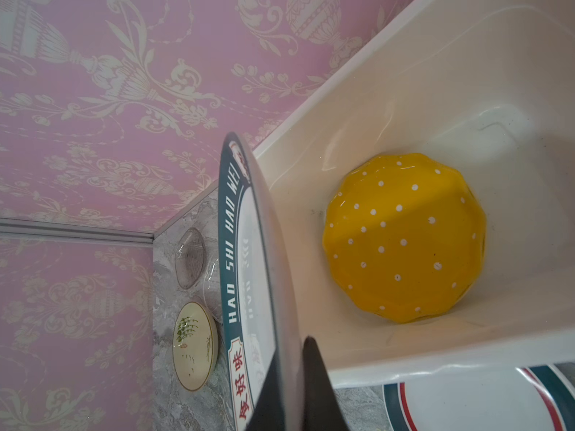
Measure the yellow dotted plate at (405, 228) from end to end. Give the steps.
Physical size ≈ 19.4 cm
Edge pixels: (396, 321), (411, 154)
Size in pixels = sqrt((411 - 396)^2 + (321 - 154)^2) = 168 px
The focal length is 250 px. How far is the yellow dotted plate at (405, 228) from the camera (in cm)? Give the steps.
Depth = focal length * physical size / size in pixels = 250 * 19.4 / 168 = 28.9 cm
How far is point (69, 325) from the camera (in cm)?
69.0
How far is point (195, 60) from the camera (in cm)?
39.3
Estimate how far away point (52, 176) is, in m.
0.556
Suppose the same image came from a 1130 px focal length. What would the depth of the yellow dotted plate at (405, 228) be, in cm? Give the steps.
Depth = focal length * physical size / size in pixels = 1130 * 19.4 / 168 = 130.5 cm
